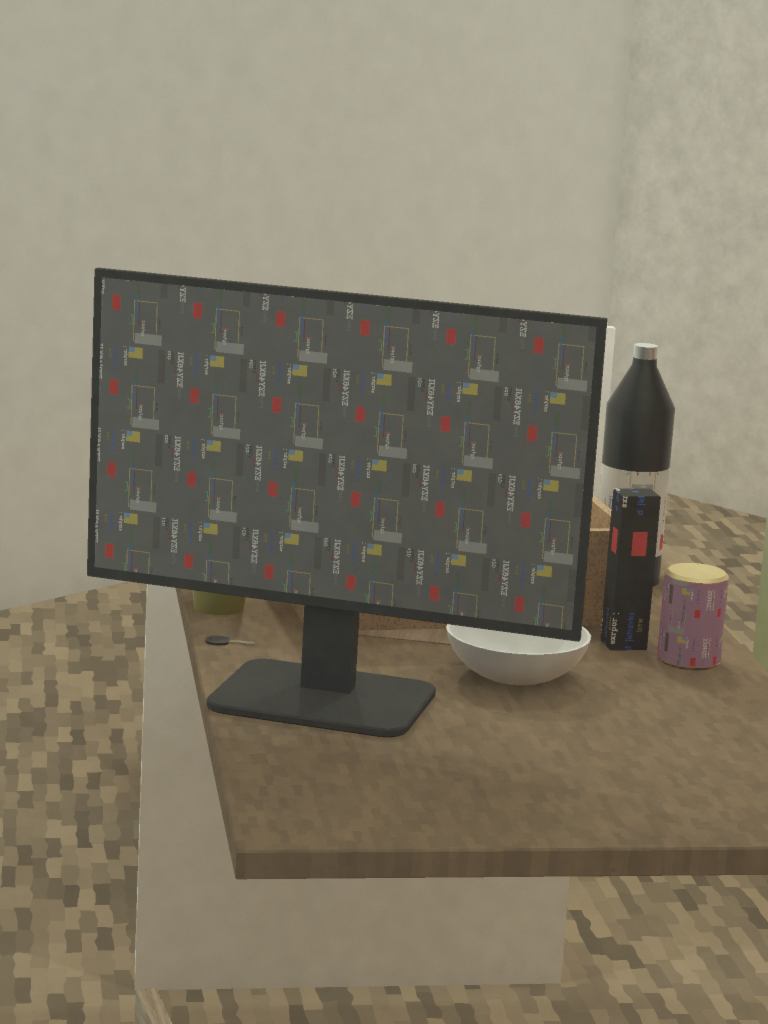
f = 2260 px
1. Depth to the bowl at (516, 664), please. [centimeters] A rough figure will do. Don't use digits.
two hundred forty-seven centimetres
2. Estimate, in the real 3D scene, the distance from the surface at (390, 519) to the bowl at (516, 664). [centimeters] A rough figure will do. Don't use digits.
twenty-four centimetres
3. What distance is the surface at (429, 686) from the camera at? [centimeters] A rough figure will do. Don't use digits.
two hundred forty-seven centimetres
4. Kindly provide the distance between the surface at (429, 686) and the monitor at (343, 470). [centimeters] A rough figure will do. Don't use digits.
twenty-seven centimetres
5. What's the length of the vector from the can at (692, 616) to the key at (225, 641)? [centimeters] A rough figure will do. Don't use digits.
fifty-four centimetres
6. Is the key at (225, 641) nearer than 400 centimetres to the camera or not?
yes
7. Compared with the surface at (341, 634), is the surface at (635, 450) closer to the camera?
no
